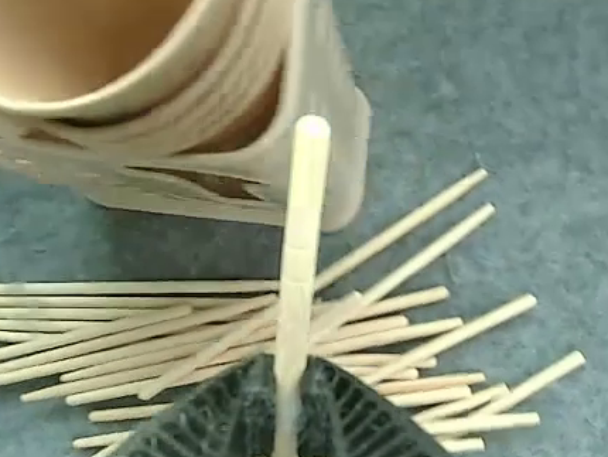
<question>The surface at <94, 238> nearer to the lens than the single chopstick near <307, 225>? Write 1 for yes and 0 for no.</question>
<answer>0</answer>
<question>The surface at <101, 31> nearer to the lens than the surface at <574, 23>? Write 1 for yes and 0 for no.</question>
<answer>1</answer>
<question>Please determine how far apart the single chopstick near <307, 225> and the surface at <398, 292> are. Tell me briefly.</question>
<answer>Around 18 cm, point to point.</answer>
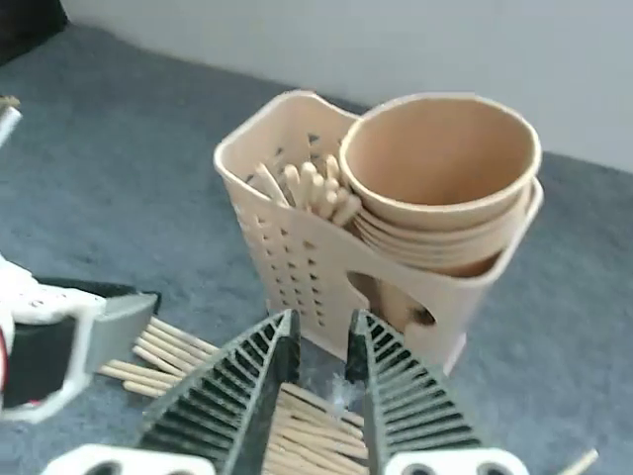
<question>The beige slotted basket near <296, 248> nearer to the lens than the surface at <224, 434>? Write 1 for yes and 0 for no.</question>
<answer>0</answer>
<question>The surface at <173, 449> nearer to the lens than the surface at <96, 19>? Write 1 for yes and 0 for no.</question>
<answer>1</answer>
<question>Please determine how far apart the surface at <96, 19> and the beige slotted basket near <296, 248> are. Tell me briefly.</question>
<answer>Around 58 cm, point to point.</answer>
